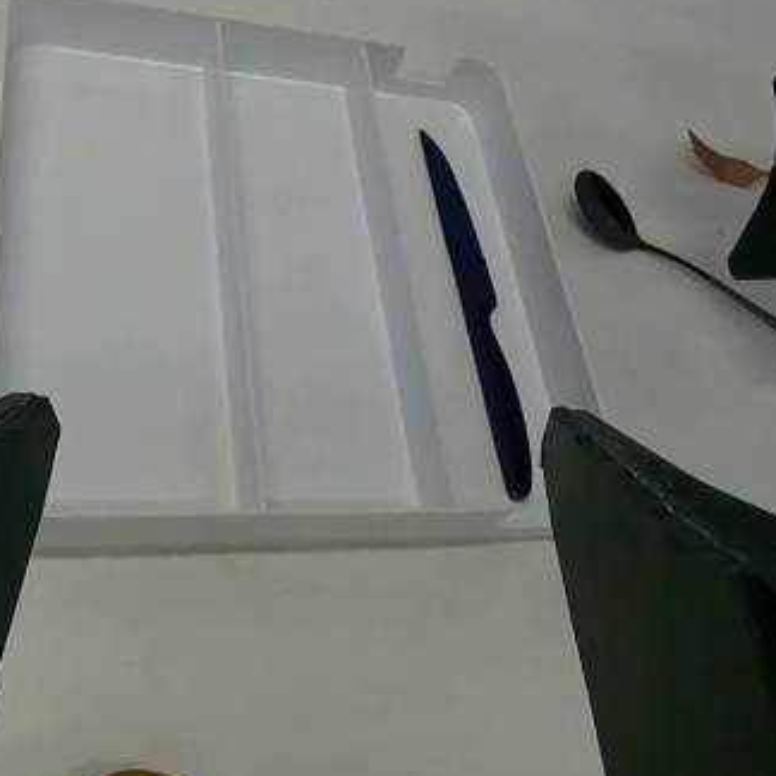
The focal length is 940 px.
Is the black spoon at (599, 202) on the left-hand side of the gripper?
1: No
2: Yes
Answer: 1: No
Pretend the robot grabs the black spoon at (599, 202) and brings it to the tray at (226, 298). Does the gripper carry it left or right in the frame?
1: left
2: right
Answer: 1: left
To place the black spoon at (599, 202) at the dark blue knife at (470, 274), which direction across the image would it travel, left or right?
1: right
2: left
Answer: 2: left
